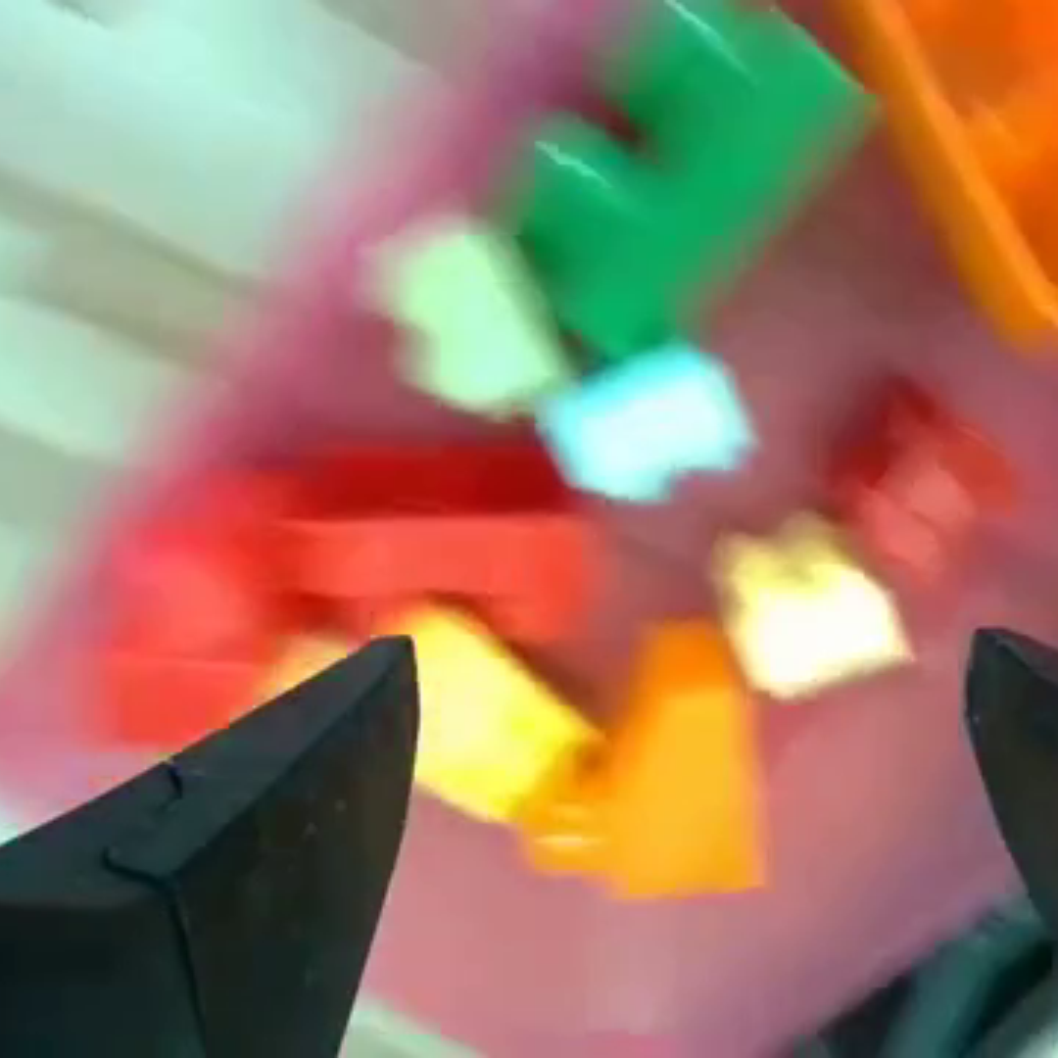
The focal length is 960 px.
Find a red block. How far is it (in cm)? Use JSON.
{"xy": [918, 471], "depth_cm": 19.2}
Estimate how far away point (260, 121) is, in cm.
18.5
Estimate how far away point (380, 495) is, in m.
0.199
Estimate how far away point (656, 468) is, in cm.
18.9
